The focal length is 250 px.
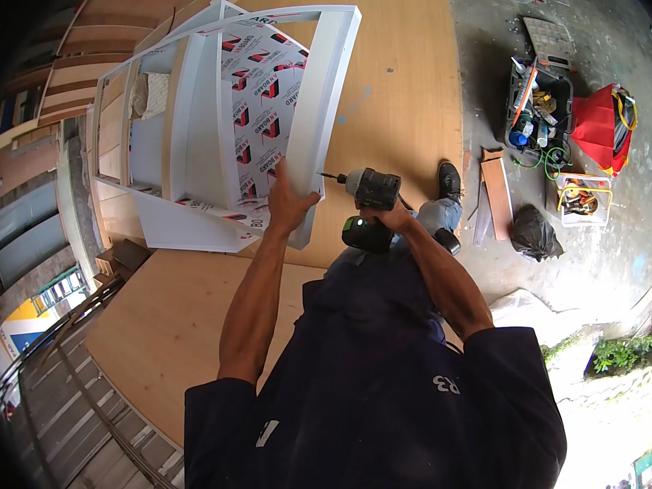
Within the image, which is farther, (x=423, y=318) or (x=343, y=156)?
(x=343, y=156)

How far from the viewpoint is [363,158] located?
3.836 feet

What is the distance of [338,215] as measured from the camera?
4.135ft

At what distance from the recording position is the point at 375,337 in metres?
0.329

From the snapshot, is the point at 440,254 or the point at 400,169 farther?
the point at 400,169

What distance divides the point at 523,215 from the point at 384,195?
1.014 meters

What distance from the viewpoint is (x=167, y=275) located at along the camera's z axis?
5.173ft

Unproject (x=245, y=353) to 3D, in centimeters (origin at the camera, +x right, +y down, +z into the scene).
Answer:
(-11.9, 15.3, 32.5)

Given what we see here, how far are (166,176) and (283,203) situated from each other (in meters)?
0.444

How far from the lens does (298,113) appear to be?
1.452 ft

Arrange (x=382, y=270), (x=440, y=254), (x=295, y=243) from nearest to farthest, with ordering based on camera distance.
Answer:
(x=440, y=254)
(x=382, y=270)
(x=295, y=243)

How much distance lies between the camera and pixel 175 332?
46.04 inches

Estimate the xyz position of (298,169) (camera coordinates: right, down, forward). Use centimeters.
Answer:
(-5.5, -14.8, 48.1)

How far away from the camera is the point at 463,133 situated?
950 millimetres

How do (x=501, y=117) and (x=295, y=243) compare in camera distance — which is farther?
(x=501, y=117)

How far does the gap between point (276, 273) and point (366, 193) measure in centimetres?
21.1

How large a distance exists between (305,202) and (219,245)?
0.374 m

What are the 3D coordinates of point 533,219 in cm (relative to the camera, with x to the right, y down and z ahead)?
(97.3, -13.6, 88.9)

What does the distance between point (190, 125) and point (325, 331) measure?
0.644 m

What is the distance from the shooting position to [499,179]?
965 mm

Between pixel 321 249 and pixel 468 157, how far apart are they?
0.965 metres

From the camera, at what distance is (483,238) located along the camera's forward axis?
1108 mm

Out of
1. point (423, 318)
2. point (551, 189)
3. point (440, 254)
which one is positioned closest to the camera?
point (423, 318)
